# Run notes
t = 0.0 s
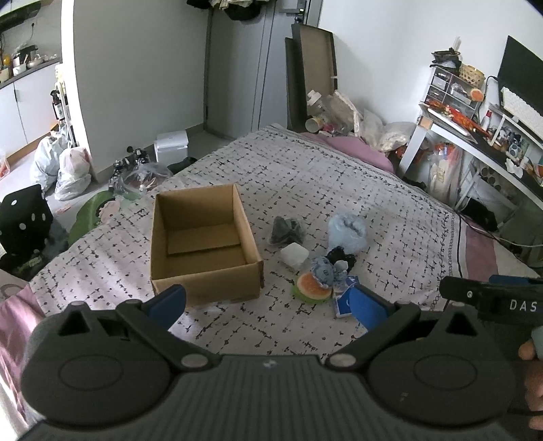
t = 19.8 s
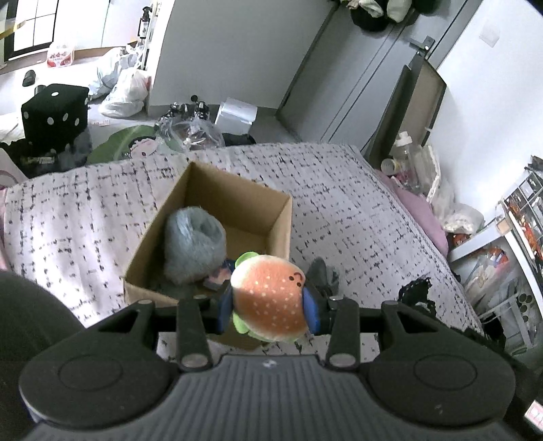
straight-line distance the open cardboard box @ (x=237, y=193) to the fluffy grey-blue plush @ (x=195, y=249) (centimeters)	12
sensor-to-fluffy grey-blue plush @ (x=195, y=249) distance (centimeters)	26
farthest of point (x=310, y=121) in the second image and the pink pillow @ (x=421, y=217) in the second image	point (x=310, y=121) in the second image
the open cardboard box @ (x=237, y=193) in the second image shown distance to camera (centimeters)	35
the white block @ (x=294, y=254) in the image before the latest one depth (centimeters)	43
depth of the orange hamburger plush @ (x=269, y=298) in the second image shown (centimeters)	13
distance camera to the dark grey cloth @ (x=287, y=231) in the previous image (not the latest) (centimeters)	48
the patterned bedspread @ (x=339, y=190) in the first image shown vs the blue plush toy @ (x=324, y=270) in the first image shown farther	patterned bedspread
